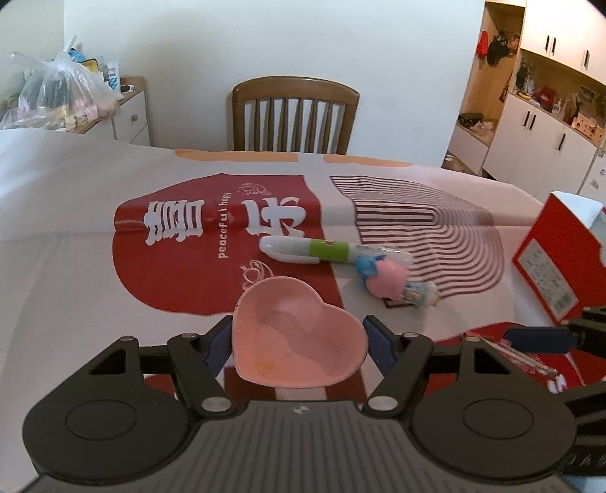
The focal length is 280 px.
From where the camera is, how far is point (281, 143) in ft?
3.310

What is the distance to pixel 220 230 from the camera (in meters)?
0.264

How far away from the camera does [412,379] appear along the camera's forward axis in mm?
68

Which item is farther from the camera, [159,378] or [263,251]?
[263,251]

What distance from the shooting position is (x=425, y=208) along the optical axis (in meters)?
0.314

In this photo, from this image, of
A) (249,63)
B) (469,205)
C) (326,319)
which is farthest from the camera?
(249,63)

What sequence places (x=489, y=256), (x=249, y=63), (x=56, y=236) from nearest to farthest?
(x=56, y=236) < (x=489, y=256) < (x=249, y=63)

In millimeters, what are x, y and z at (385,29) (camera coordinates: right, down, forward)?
(312, -810, 755)

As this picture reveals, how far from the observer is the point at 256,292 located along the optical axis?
15.2cm

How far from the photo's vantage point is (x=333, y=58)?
2.724 feet

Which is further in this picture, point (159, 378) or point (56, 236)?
point (56, 236)

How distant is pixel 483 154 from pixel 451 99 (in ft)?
5.170

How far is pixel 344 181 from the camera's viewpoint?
1.206 feet

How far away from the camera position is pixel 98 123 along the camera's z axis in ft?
1.602

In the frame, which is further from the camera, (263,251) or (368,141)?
(368,141)

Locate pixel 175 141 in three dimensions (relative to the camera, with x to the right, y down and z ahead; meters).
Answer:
(-0.471, -0.421, 0.945)

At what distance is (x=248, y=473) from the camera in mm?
38

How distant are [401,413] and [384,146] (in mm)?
1215

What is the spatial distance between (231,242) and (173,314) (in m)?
0.088

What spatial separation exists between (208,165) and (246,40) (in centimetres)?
70.2

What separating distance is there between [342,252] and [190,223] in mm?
146

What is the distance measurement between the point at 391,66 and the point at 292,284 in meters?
1.072

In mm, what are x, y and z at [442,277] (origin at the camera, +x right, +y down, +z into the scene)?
(139, 24, 250)
